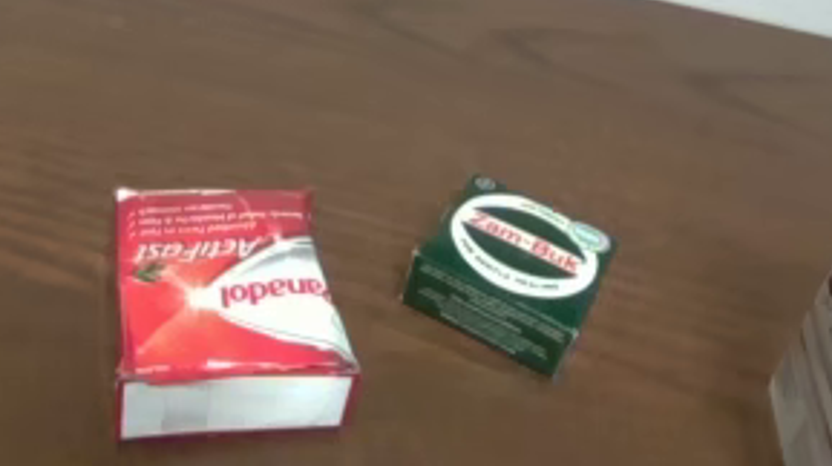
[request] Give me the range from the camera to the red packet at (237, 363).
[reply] 26.7 centimetres from the camera.
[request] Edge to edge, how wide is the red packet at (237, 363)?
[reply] The red packet at (237, 363): about 6.3 centimetres.
